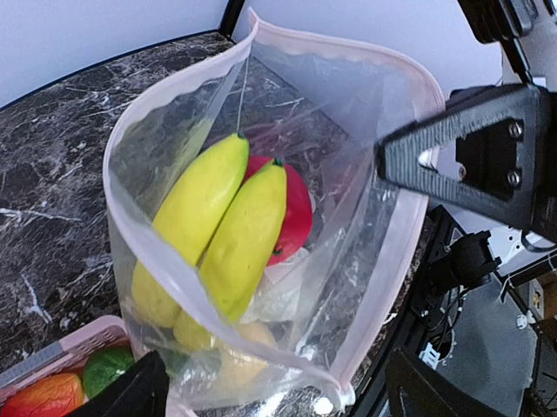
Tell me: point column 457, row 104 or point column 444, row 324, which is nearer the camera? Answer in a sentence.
Point column 457, row 104 is closest.

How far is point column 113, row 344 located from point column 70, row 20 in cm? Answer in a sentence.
That's roughly 51.5 centimetres.

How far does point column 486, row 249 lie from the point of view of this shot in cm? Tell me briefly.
Approximately 38.3 centimetres.

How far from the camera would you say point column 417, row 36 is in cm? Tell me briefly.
Estimated at 47.4 centimetres.

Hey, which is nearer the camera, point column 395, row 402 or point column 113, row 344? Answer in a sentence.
It's point column 395, row 402.

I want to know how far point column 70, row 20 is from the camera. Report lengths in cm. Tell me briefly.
36.4 centimetres from the camera.

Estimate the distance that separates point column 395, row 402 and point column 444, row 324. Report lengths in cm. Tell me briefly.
49.5 centimetres or so.

